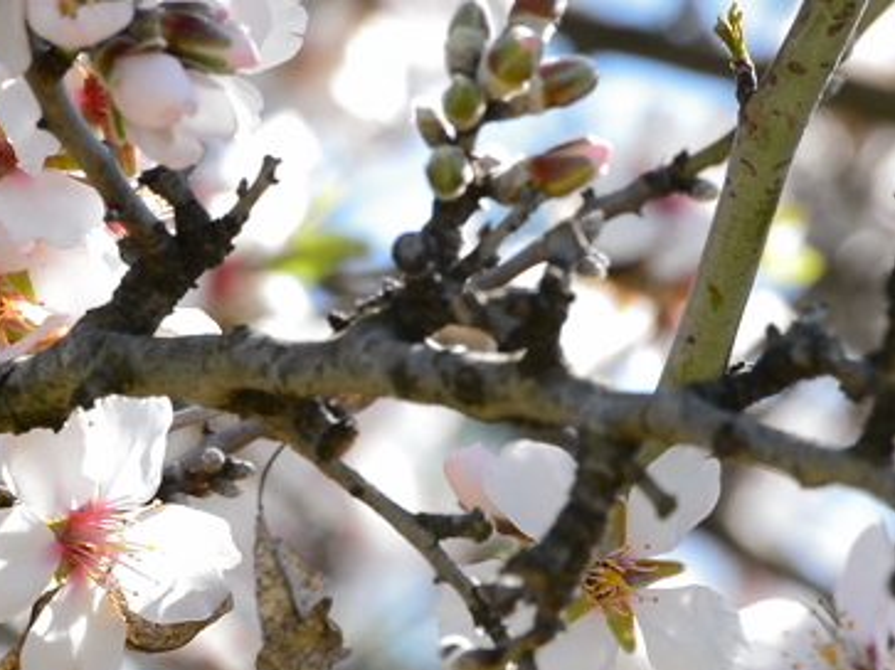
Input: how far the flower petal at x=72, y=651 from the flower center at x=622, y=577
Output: about 7.4 cm
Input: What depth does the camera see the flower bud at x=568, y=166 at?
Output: about 29.9 cm
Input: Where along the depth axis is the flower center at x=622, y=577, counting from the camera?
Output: about 33.7 cm
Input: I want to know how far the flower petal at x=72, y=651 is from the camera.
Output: about 33.1 cm
